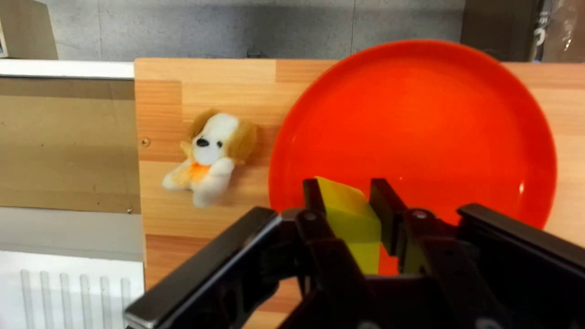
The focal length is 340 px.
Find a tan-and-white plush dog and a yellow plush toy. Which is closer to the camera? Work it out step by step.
Tan-and-white plush dog: at (210, 156), depth ≈ 22.0 cm
Yellow plush toy: at (352, 223), depth ≈ 15.5 cm
Comparison: 15.5 < 22.0
Closer to the camera: yellow plush toy
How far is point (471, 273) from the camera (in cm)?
8.4
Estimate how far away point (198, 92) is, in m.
0.248
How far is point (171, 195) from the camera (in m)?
0.265
